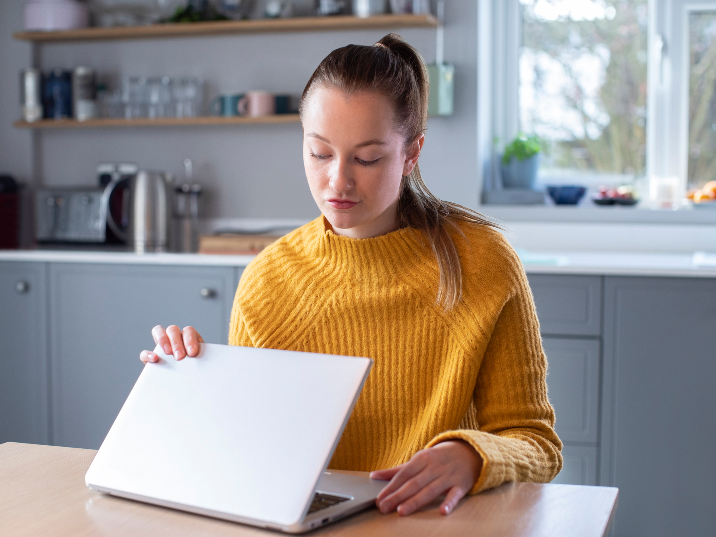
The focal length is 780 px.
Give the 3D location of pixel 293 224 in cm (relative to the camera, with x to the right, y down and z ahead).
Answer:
(-25, -17, 302)

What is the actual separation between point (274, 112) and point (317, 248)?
1.75 meters

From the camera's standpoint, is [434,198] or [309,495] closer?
[309,495]

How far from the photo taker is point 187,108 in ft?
9.72

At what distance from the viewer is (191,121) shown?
9.47 feet

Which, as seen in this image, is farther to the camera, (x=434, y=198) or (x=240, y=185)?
(x=240, y=185)

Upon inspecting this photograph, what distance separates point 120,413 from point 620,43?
2634 millimetres

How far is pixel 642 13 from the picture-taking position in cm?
289

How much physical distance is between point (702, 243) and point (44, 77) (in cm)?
260

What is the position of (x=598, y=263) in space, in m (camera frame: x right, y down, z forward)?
(0.71, -0.01, 2.30)

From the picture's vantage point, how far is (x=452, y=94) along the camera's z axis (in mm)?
2774

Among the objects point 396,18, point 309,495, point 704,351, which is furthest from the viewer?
point 396,18

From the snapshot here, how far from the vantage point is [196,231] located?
3020 millimetres

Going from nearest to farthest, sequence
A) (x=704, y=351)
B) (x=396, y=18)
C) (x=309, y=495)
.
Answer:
(x=309, y=495) → (x=704, y=351) → (x=396, y=18)

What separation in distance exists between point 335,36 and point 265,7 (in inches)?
11.2

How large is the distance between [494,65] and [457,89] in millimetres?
317

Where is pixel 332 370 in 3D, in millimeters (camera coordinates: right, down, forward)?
(-25, 97, 737)

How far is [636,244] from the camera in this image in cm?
276

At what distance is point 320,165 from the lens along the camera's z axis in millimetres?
1027

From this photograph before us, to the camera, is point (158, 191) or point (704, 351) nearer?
point (704, 351)

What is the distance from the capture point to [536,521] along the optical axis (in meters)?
0.74

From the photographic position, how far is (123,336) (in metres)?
2.61

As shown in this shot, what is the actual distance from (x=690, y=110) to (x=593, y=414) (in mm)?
1293
